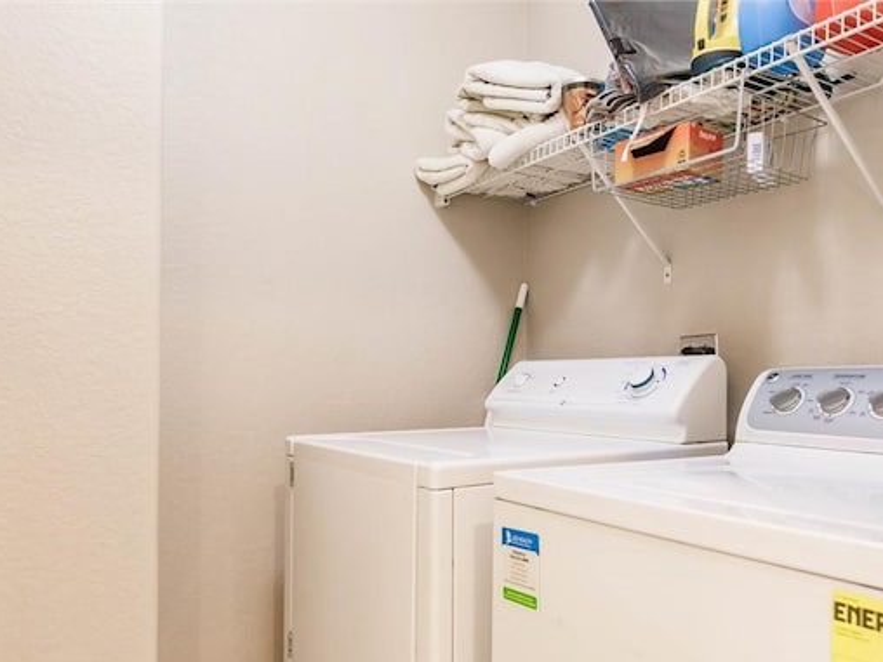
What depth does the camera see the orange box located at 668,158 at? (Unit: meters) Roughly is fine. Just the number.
1.7
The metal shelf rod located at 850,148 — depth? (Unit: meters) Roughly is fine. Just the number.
1.6
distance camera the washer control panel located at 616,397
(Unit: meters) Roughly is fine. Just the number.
1.9
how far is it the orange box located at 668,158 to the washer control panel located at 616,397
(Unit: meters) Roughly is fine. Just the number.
0.5
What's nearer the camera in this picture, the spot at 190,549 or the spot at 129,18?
spot at 129,18
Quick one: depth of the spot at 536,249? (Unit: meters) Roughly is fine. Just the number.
2.5
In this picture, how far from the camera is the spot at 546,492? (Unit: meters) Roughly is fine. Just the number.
1.3
